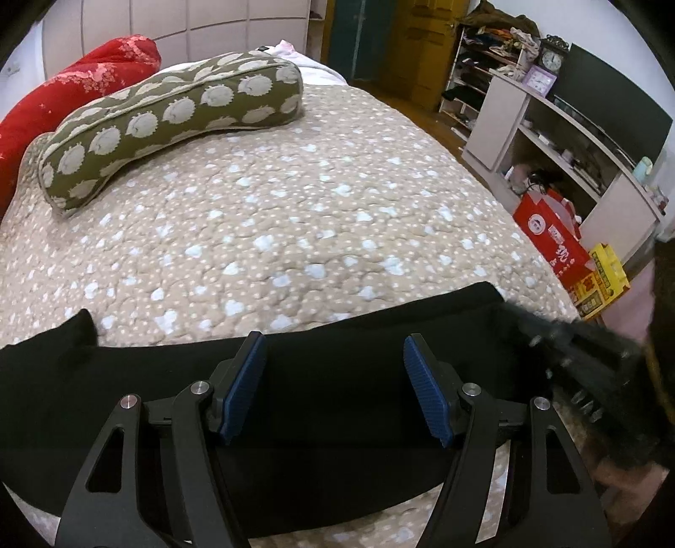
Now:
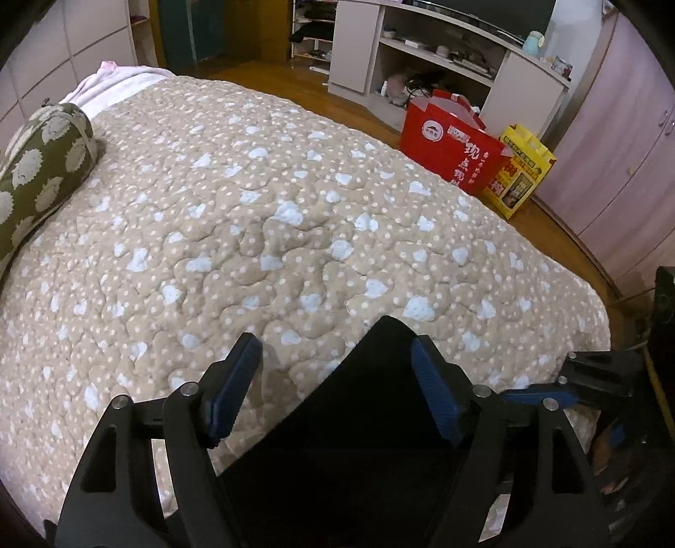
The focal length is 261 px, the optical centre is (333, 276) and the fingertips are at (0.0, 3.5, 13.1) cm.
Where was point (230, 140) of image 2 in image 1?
[414, 157]
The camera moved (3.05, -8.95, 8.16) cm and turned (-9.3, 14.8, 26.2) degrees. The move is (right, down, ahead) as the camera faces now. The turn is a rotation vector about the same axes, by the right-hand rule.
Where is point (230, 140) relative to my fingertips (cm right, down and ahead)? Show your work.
Same point in image 1: (414, 157)
Lens distortion: too large to triangulate
Estimated depth ≈ 18.2 cm
Right of the camera ≈ -8.6 cm
Down from the camera ≈ -11.3 cm
From the fingertips = (right, down, depth) − fingertips = (-8.6, -11.3, 18.2) − (0.0, 3.5, 13.1) = (-8.6, -14.8, 5.1) cm
Between the fingers? no
